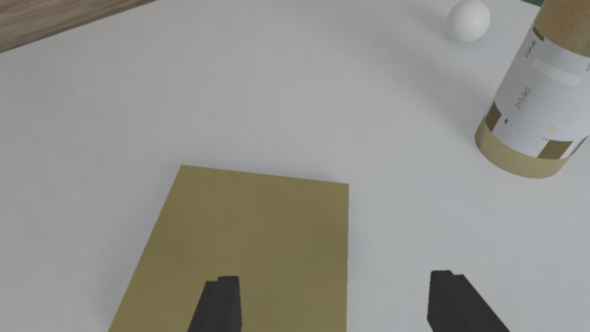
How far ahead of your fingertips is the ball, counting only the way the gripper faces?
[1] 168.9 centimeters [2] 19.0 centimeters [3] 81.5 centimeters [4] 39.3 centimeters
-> 2
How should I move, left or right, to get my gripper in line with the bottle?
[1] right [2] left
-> 1
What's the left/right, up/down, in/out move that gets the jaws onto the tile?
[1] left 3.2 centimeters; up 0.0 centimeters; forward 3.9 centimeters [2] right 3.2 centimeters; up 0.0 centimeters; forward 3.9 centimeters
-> 1
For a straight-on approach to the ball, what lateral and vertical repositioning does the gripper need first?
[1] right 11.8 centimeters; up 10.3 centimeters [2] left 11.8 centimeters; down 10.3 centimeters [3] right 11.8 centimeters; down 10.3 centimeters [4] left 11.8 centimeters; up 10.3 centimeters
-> 1
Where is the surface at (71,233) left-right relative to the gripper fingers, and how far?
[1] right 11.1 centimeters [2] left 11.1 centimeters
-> 2
